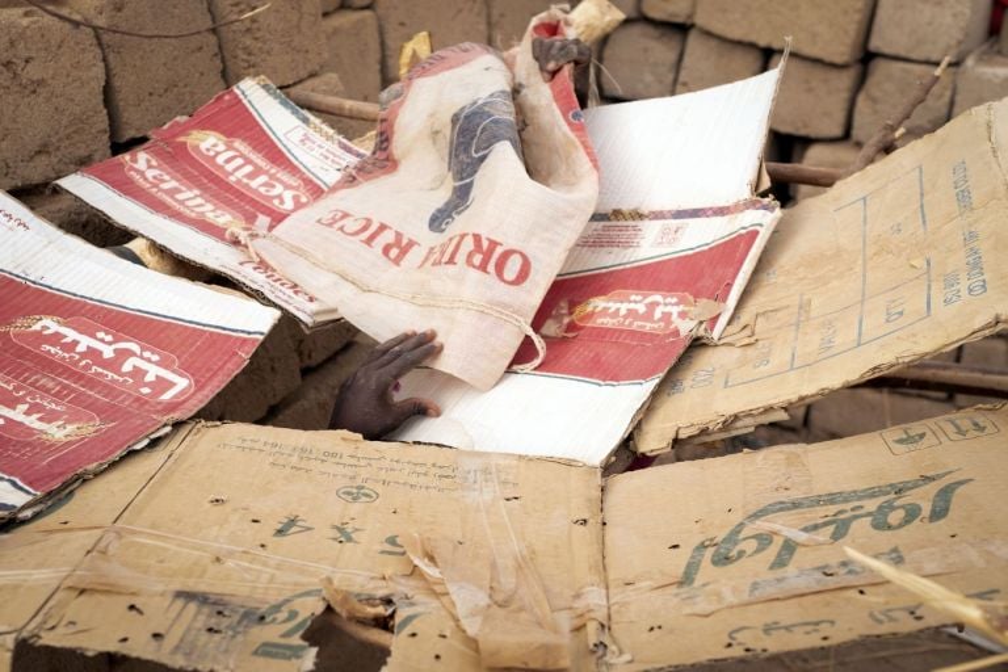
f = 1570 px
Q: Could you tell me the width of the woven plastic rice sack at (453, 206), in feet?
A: Approximately 0.9 ft
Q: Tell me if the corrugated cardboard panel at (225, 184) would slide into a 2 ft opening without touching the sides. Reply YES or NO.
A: YES
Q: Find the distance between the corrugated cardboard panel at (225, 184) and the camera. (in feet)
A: Approximately 7.1 ft
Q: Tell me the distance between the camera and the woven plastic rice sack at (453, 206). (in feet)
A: Approximately 6.6 ft
